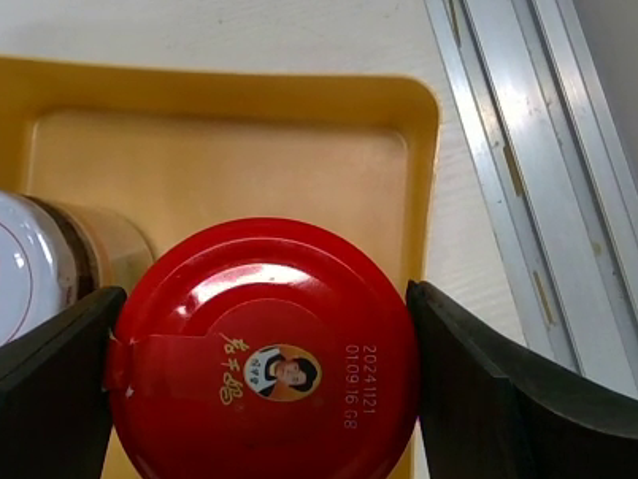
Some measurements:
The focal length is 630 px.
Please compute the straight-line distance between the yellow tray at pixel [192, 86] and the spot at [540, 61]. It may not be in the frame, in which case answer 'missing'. 0.158 metres.
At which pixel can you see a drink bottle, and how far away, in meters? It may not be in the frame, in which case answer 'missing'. missing
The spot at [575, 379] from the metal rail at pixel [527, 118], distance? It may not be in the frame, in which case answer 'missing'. 0.213 metres.
